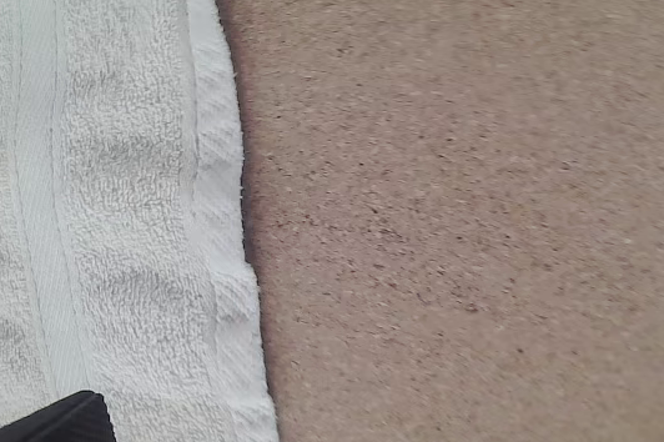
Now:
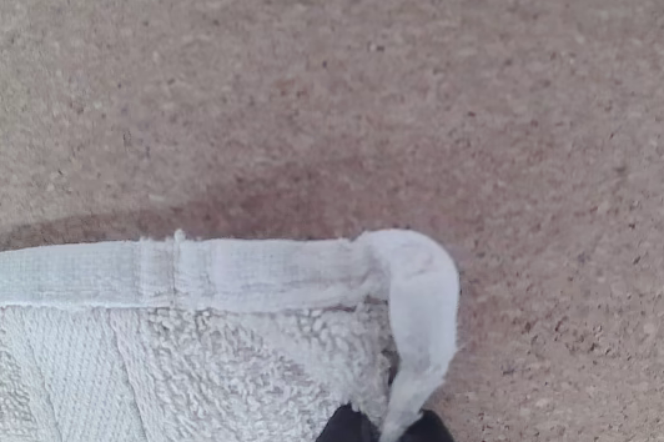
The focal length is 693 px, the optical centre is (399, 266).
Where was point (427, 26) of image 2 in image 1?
out of view
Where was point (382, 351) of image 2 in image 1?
out of view
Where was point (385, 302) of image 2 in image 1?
out of view
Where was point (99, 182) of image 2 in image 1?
out of view
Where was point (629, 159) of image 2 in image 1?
out of view
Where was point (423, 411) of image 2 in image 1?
on the gripper
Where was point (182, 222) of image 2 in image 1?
out of view
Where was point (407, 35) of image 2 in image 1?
out of view
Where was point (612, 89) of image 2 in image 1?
out of view
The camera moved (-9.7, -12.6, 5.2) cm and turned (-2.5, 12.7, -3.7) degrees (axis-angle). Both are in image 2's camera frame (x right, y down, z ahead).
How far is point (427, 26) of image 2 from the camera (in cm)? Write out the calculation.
Match in image 1: out of view, so can't triangulate
Depth: about 9.7 cm
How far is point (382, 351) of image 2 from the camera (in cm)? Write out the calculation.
Match in image 1: out of view, so can't triangulate
Depth: about 10.0 cm
